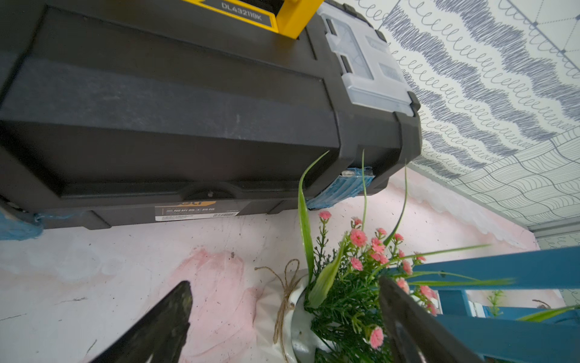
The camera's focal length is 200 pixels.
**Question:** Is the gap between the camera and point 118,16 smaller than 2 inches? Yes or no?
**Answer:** no

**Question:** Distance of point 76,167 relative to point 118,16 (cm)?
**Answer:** 7.5 centimeters

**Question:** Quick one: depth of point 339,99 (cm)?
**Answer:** 14.7 centimeters

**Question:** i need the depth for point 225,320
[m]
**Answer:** 0.216 meters

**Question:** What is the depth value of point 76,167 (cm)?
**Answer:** 10.7 centimeters

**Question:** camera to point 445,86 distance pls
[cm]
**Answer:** 36.1 centimeters

